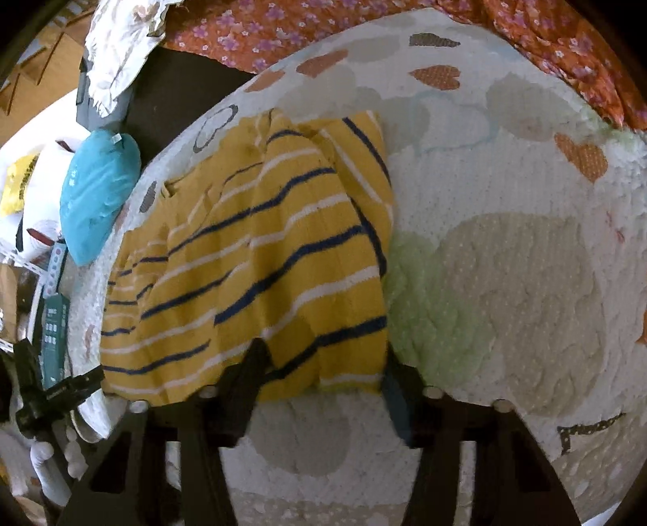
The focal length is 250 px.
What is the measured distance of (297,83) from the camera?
0.272 meters

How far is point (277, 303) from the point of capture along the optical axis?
128 mm

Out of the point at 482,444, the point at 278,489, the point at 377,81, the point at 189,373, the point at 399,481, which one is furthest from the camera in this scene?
the point at 377,81

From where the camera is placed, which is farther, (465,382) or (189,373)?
(189,373)

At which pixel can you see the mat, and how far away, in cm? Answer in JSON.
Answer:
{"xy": [505, 283], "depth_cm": 11.0}

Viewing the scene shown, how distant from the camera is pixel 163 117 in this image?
1.393 feet

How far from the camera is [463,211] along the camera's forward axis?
135mm

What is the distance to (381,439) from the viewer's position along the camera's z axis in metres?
0.111

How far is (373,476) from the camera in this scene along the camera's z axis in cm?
10.4

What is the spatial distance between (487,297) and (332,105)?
0.242 meters

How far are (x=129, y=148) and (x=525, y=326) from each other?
758 millimetres

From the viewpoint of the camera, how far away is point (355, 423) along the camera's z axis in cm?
12.0

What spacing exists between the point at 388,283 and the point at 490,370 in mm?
78

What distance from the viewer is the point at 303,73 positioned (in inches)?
10.89

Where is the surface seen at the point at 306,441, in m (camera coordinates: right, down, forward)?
(-0.008, 0.098, 0.126)

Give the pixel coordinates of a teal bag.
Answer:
[96, 198]

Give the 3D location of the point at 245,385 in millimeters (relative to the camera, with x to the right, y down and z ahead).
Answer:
(-28, 41, 86)

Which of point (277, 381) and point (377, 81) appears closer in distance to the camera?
point (277, 381)

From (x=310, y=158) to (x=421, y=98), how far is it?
15.2 centimetres
